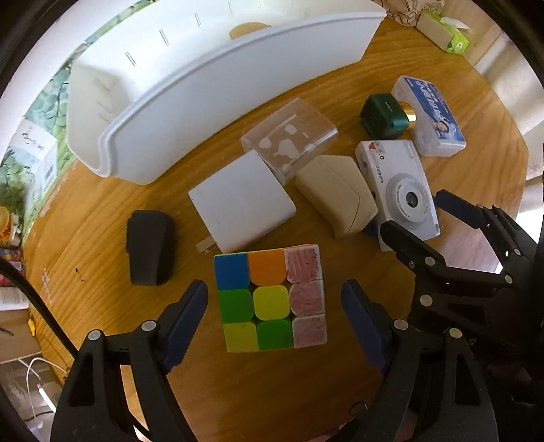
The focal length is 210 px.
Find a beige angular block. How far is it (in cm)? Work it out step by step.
Pixel: (331, 181)
Opposite edges: (313, 159), (366, 225)
Apparent size = sqrt((366 - 313)^2 + (225 - 159)^2) = 85 px
True size: about 5.8 cm
Depth = focal length * true size / apparent size = 210 * 5.8 / 85 = 14.3 cm
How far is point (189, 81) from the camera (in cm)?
9.5
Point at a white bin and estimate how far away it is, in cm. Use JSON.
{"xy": [167, 79], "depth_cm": 8.3}
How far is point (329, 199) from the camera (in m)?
0.13
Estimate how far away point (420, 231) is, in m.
0.13
